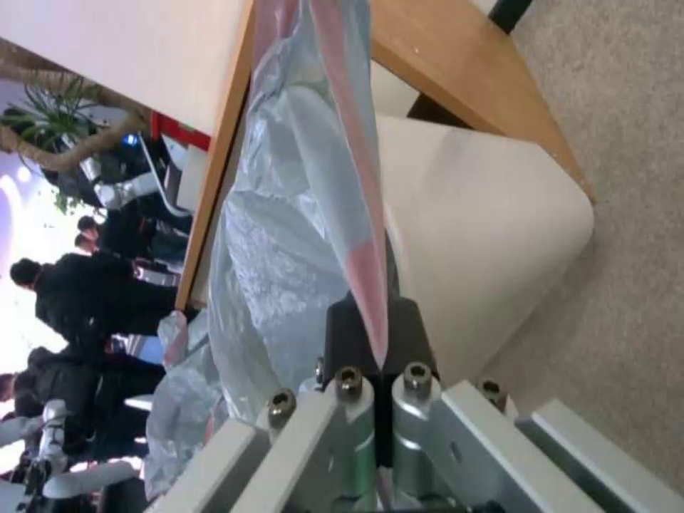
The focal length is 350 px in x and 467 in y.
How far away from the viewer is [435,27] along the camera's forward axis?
1.484 ft

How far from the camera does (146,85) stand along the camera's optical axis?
690mm

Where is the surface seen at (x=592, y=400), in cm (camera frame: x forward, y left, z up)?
(41.8, -30.3, -12.9)

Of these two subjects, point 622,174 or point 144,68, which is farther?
point 144,68

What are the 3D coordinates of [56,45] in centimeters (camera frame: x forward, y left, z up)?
(62.8, 52.1, 29.0)

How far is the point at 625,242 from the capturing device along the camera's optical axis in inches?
16.20

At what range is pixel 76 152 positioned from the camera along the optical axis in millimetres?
1248

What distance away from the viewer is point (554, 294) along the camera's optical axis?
0.476m

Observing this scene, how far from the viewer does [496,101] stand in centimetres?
44.9

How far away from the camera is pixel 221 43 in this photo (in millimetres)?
652

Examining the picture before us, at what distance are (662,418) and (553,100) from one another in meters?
0.364

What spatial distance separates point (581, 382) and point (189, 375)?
0.778m

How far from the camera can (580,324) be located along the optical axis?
0.441m

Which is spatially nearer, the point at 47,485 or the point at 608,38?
the point at 608,38

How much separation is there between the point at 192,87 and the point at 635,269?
0.760 m

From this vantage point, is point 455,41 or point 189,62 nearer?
point 455,41

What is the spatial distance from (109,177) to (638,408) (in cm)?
240.0

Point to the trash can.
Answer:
[485,236]
